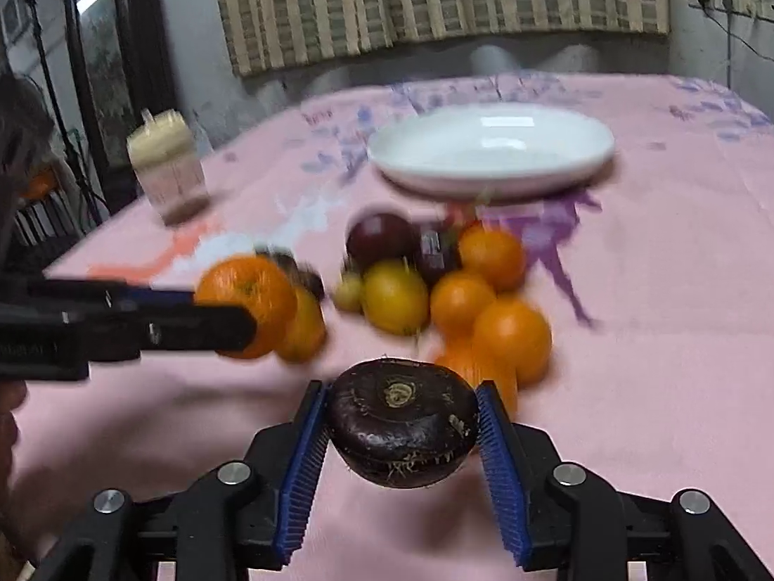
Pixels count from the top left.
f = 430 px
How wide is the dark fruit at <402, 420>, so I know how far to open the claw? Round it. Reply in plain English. Width-wise, the dark fruit at <402, 420> comes in at 4 cm.
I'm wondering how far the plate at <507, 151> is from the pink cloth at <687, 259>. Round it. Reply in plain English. In the real scene, the pink cloth at <687, 259> and the plate at <507, 151> are separated by 26 cm, point to point.
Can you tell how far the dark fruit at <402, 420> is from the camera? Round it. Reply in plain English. The depth of the dark fruit at <402, 420> is 10 cm.
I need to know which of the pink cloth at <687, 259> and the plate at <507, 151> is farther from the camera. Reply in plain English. Of the two, the pink cloth at <687, 259> and the plate at <507, 151>, the farther is the plate.
